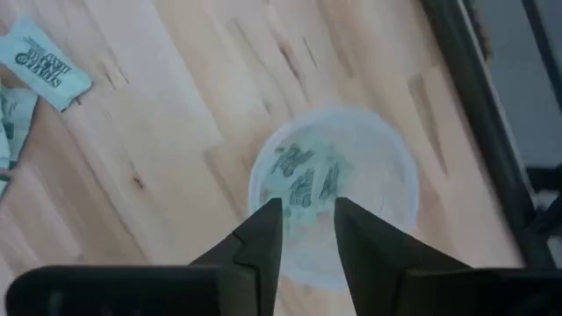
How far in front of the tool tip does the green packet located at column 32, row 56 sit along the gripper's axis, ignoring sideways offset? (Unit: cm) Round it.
Approx. 12 centimetres.
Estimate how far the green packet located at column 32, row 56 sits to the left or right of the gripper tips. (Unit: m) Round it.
Left: 0.19 metres.
